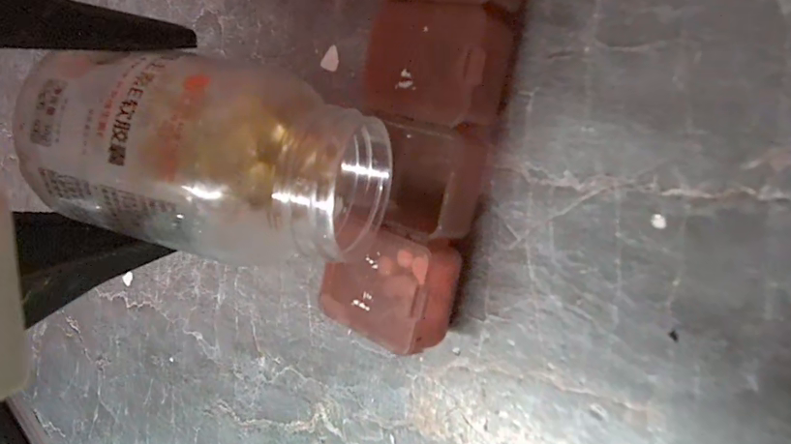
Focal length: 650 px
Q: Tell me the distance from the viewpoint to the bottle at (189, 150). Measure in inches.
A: Approx. 6.0 inches.
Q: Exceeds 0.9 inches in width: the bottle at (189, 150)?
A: Yes.
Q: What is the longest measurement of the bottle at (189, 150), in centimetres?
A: Approx. 9.8 centimetres.
